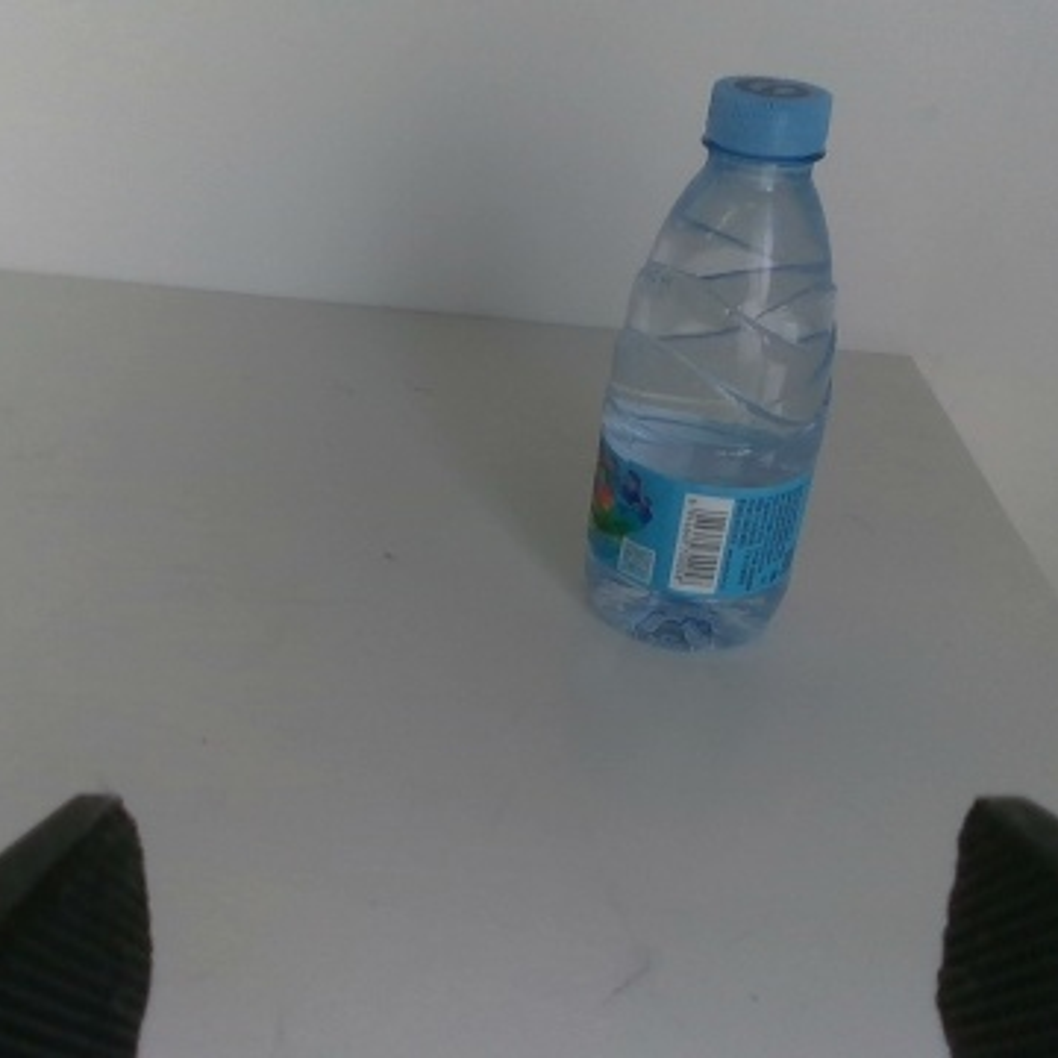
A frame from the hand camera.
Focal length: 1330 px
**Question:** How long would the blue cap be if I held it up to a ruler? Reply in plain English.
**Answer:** 31 mm or so.

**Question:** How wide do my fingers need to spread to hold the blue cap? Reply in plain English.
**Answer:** I'd put it at 21 mm.

